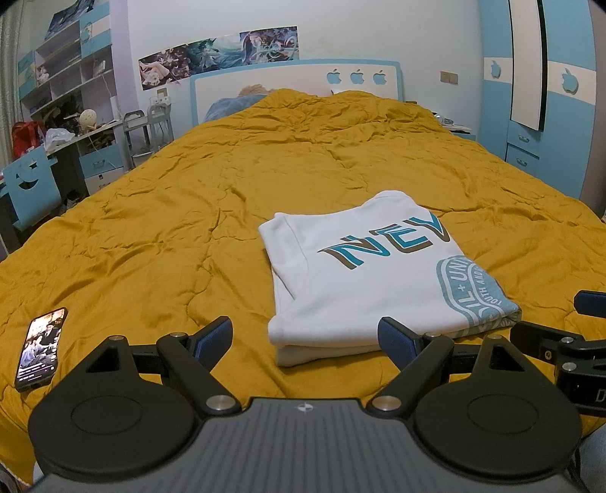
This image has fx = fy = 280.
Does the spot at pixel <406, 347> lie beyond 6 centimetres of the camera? yes
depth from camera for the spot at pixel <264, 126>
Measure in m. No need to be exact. 1.35 metres
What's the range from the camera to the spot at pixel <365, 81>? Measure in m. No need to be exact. 1.74 metres
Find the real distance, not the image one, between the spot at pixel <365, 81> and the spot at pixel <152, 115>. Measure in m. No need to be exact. 1.53 metres
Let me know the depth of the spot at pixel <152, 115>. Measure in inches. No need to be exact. 60 inches
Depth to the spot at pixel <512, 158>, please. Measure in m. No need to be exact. 1.59 metres
